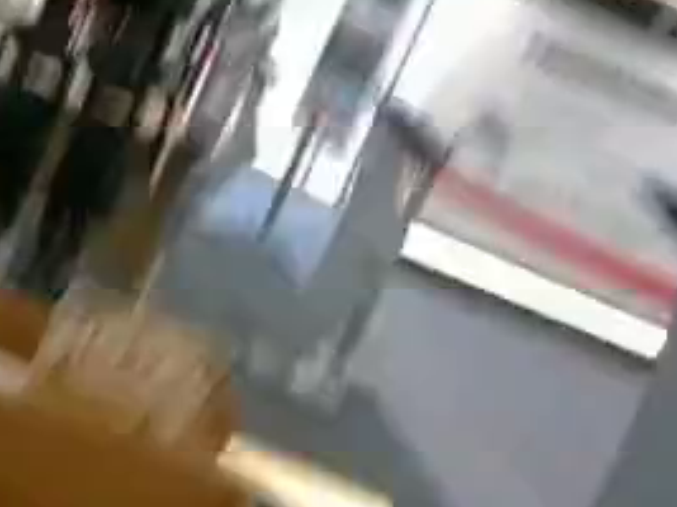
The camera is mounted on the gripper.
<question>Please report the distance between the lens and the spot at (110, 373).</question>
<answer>31.0 cm.</answer>
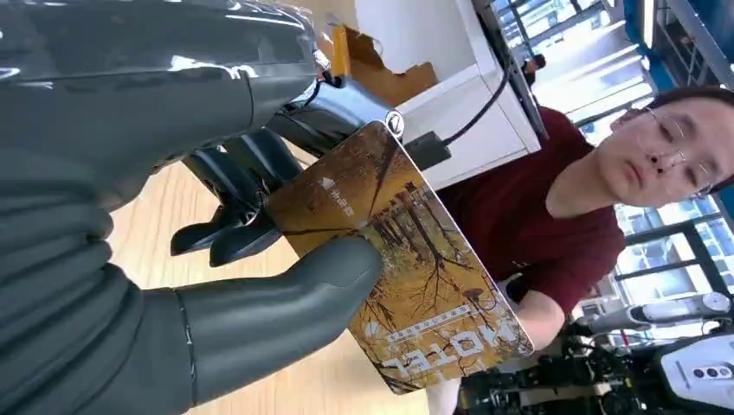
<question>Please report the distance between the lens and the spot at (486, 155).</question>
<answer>52.6 cm.</answer>
